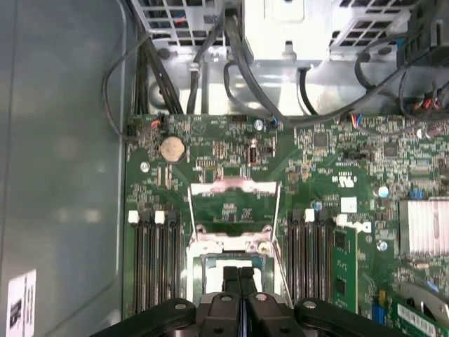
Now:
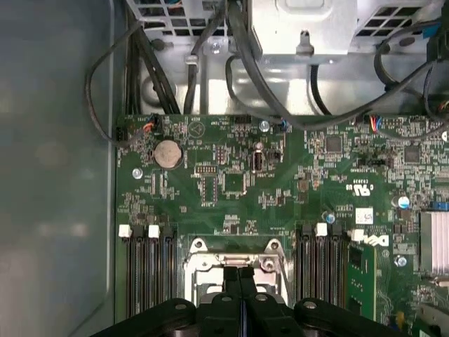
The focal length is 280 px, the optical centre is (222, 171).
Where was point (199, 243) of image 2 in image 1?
[200, 230]
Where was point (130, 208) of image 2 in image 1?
[138, 198]
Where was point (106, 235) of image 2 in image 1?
[116, 220]
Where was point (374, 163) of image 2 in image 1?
[357, 158]
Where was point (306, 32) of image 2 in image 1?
[290, 42]
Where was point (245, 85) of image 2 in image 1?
[242, 89]
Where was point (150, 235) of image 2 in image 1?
[156, 221]
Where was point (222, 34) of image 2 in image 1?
[221, 44]
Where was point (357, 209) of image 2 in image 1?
[342, 198]
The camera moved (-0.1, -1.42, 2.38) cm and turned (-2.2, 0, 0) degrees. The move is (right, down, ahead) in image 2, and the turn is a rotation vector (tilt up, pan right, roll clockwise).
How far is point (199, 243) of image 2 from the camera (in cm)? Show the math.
Same point in image 1: (200, 230)
Lens distortion: small
Without the rotation = (200, 230) rotated by (2.2, 0, 0) degrees = (200, 219)
Disparity in y = 219 - 243 = -24 px
Pixels from centre = 219 - 171 = 48 px
Depth = (focal length * move down - pixels from centre * move ahead) / disparity = (280 * (-1.42) - 48 * 2.38) / (-24) = (-397.6 - 114.24) / (-24) = -511.84 / (-24) = 21.3 cm
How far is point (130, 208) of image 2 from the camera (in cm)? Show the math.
Same point in image 1: (138, 198)
Lens distortion: small
Without the rotation = (138, 198) rotated by (2.2, 0, 0) degrees = (138, 187)
Disparity in y = 187 - 208 = -21 px
Pixels from centre = 187 - 171 = 16 px
Depth = (focal length * move down - pixels from centre * move ahead) / disparity = (280 * (-1.42) - 16 * 2.38) / (-21) = (-397.6 - 38.08) / (-21) = -435.68 / (-21) = 20.7 cm
